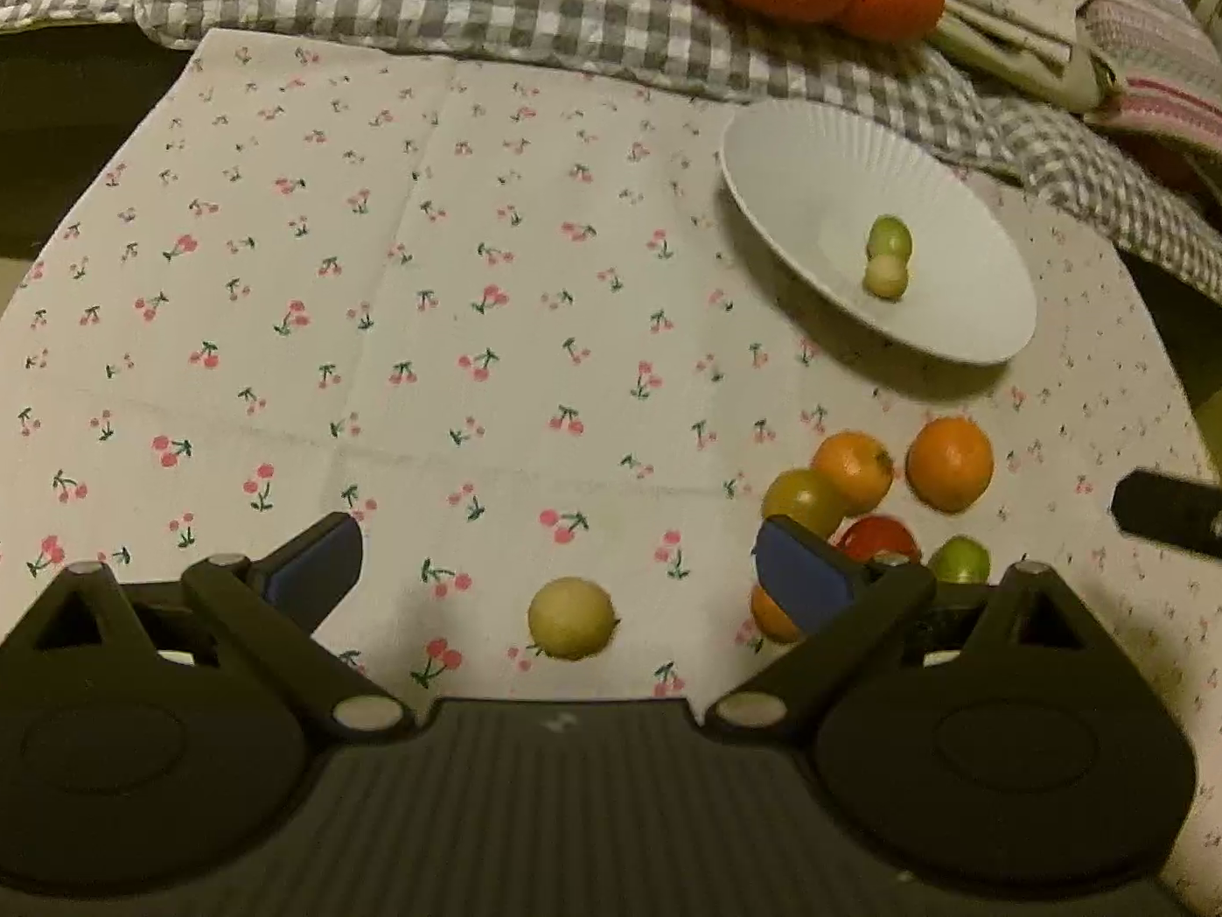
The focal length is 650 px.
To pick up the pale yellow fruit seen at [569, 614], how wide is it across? I'd say 2.8 centimeters.
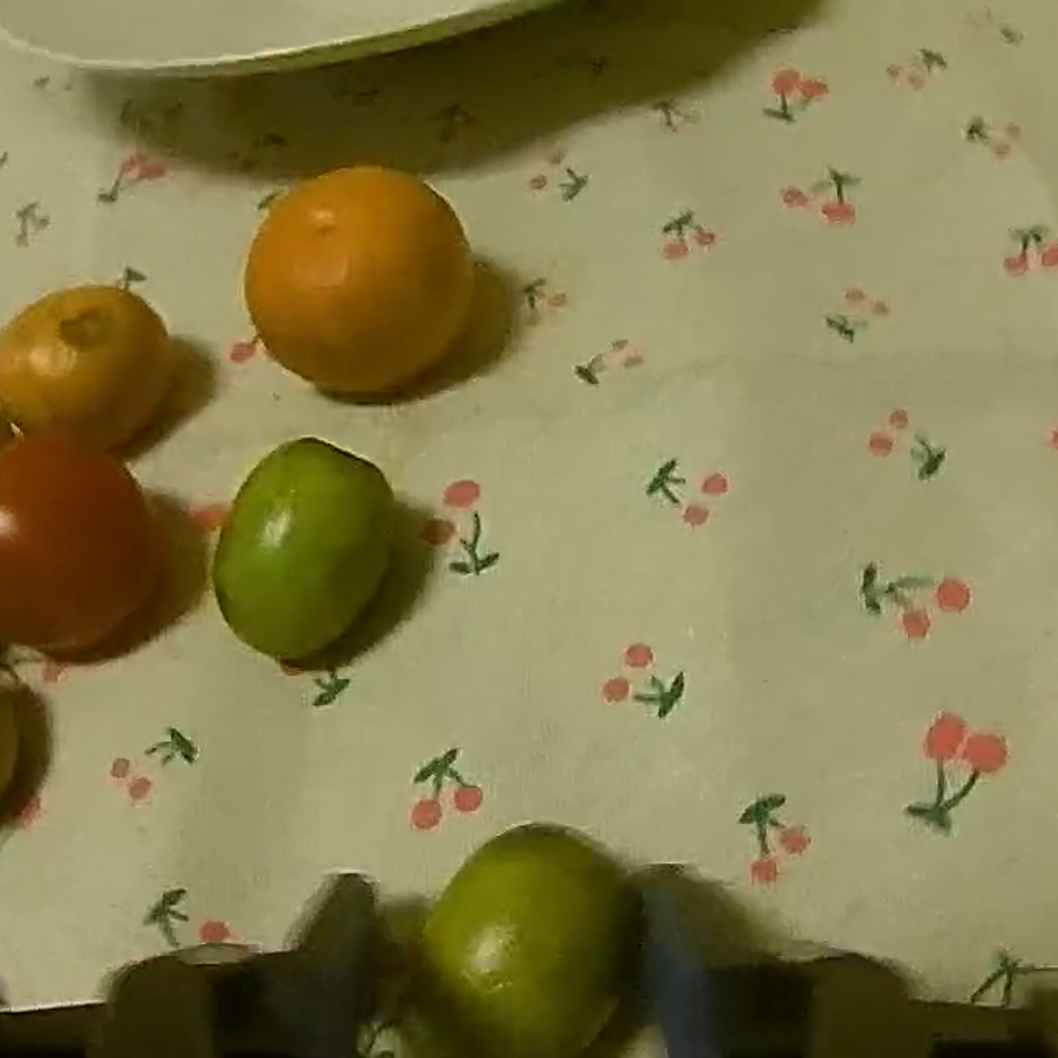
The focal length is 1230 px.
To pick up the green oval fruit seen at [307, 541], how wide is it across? I'd say 2.7 centimeters.
